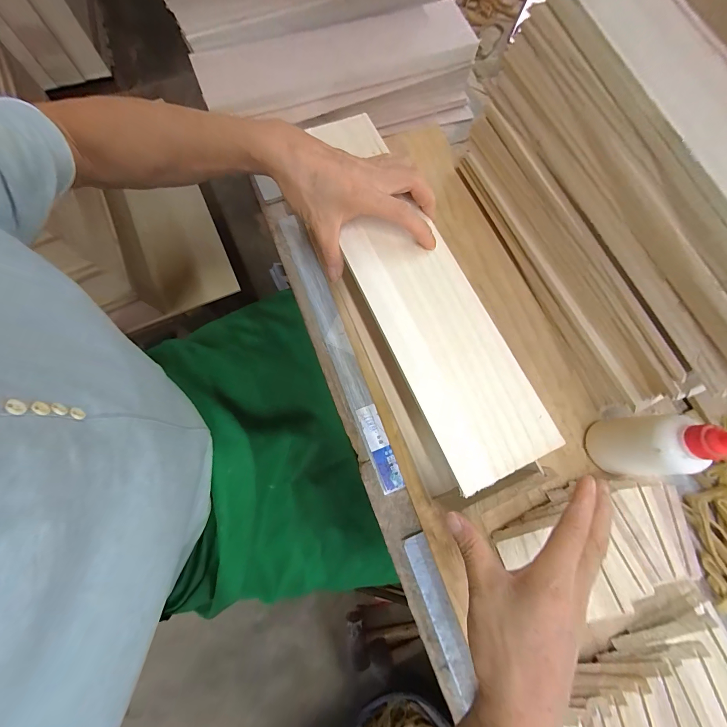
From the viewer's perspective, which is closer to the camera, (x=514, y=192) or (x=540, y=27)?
(x=540, y=27)

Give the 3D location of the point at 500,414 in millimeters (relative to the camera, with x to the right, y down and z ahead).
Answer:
(112, 42, 258)

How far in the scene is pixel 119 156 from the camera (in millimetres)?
284

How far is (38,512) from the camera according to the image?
0.152 metres

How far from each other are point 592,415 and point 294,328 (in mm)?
444

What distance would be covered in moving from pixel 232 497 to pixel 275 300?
13.02 inches

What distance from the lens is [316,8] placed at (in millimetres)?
423

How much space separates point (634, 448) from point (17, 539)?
1.503 ft

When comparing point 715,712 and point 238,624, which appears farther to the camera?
point 238,624

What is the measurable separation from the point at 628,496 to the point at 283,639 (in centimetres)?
99.8

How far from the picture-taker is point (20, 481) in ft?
0.490

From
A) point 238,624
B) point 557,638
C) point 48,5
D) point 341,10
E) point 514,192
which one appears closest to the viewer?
point 557,638

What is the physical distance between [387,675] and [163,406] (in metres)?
0.993

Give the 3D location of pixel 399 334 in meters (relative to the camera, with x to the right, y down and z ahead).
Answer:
(0.031, -0.025, 0.275)

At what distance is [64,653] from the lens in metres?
0.153

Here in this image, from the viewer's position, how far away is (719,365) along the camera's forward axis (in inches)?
10.25

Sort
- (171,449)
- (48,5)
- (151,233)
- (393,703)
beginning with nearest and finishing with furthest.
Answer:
(171,449)
(151,233)
(393,703)
(48,5)

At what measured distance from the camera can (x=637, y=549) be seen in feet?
1.023

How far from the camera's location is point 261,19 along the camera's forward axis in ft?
1.353

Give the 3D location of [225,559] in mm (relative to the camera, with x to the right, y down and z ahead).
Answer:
(-158, 225, 361)

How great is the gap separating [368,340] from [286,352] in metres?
0.189

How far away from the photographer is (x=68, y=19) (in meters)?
1.119

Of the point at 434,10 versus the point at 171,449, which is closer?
the point at 171,449
